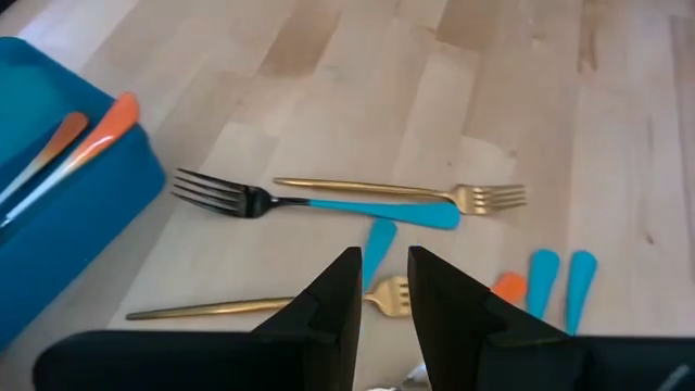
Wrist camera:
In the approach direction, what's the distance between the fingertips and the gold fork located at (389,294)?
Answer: 10.1 cm or so.
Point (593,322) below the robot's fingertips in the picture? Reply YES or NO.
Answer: YES.
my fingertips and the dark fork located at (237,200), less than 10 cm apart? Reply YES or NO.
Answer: NO.
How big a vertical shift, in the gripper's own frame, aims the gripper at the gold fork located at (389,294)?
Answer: Go 8.4 cm down.
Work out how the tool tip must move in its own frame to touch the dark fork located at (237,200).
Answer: It's 9.3 cm left, 3.3 cm down and 14.3 cm forward.
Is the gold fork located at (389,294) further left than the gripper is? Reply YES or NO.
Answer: NO.
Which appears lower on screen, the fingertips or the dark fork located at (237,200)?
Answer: In the picture, the fingertips appear lower than the dark fork located at (237,200).
